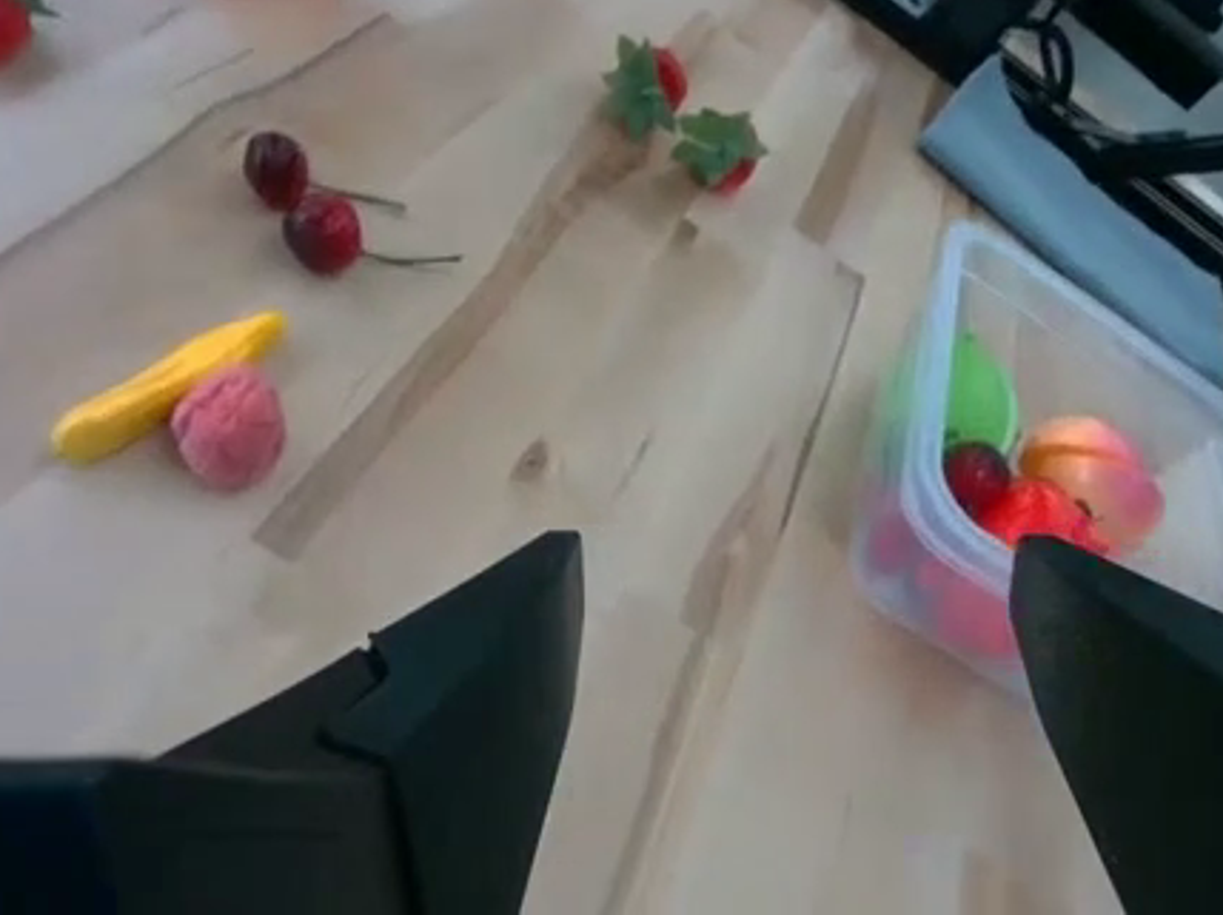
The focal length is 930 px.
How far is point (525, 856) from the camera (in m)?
0.085
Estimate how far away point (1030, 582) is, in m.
0.102
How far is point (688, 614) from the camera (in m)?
0.278
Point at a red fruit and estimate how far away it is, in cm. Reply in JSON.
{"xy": [275, 169], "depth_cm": 27.6}
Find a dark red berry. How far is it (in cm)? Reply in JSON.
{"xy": [320, 226], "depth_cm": 27.1}
